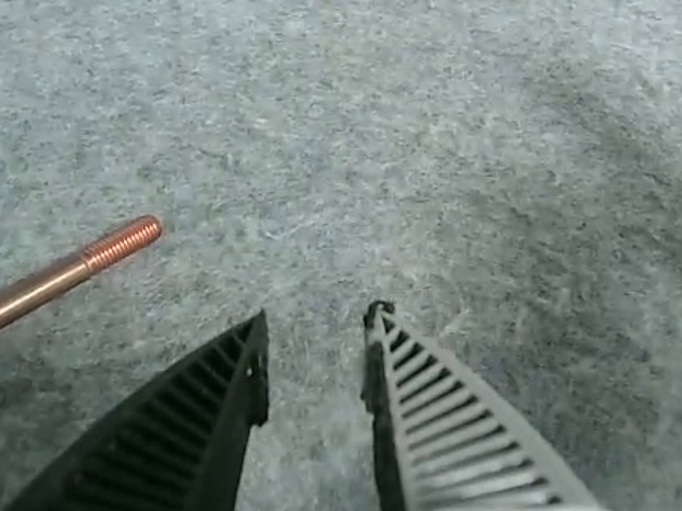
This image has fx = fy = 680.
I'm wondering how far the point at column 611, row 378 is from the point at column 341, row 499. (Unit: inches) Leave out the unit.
3.9
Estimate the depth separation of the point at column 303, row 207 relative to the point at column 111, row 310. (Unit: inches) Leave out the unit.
1.5
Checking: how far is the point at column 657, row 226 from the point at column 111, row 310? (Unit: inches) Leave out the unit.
8.2
